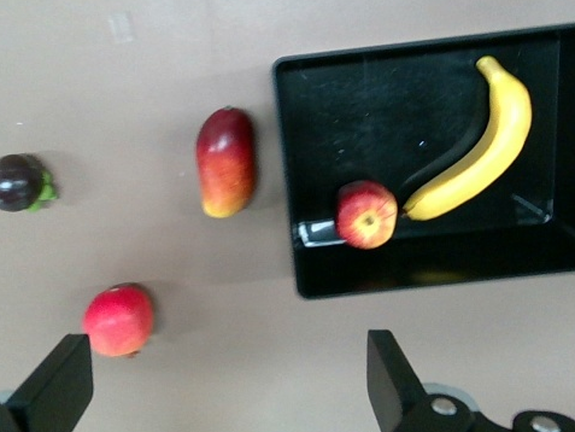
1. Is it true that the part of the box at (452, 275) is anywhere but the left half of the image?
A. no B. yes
B
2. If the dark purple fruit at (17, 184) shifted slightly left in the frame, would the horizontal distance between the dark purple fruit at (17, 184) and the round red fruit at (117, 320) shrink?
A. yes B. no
B
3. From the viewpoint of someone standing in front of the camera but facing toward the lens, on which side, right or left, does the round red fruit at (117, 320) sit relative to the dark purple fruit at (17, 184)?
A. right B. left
B
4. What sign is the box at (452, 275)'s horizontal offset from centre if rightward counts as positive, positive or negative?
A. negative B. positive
B
